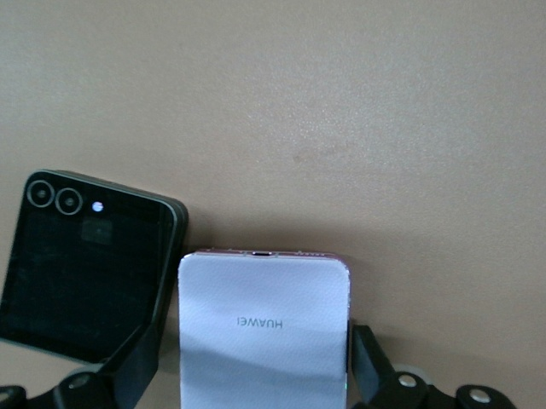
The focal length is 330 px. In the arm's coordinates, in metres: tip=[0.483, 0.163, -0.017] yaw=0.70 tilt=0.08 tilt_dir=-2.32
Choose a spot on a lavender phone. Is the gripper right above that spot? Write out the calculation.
Lavender phone: at (264, 328)
Where the gripper would land: (254, 333)
Offset right in the picture ≈ 0.008 m
Offset up in the picture ≈ 0.014 m
Picture right, in the arm's axes = (cos(yaw), sin(yaw)) = (cos(0.70), sin(0.70)) = (0.765, 0.644)
Picture up, in the arm's axes = (-sin(yaw), cos(yaw)) = (-0.644, 0.765)
Move = offset right × picture right + offset up × picture up = 0.008 × (0.765, 0.644) + 0.014 × (-0.644, 0.765) = (-0.003, 0.016) m
Goal = tip + move = (0.483, 0.163) + (-0.003, 0.016) = (0.480, 0.179) m
Distance to move = √((-0.003)² + 0.016²) = 0.016 m
Lined up (within 0.02 m)? 0.016 < 0.02, so yes
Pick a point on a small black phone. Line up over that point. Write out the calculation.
Small black phone: at (86, 264)
Where the gripper would land: (254, 333)
Offset right in the picture ≈ -0.071 m
Offset up in the picture ≈ 0.040 m
Picture right, in the arm's axes = (cos(yaw), sin(yaw)) = (cos(0.70), sin(0.70)) = (0.765, 0.644)
Picture up, in the arm's axes = (-sin(yaw), cos(yaw)) = (-0.644, 0.765)
Move = offset right × picture right + offset up × picture up = -0.071 × (0.765, 0.644) + 0.040 × (-0.644, 0.765) = (-0.080, -0.015) m
Goal = tip + move = (0.483, 0.163) + (-0.080, -0.015) = (0.403, 0.148) m
Distance to move = √((-0.080)² + (-0.015)²) = 0.081 m
Lined up before moving (within 0.02 m)? 0.081 ≥ 0.02, so no
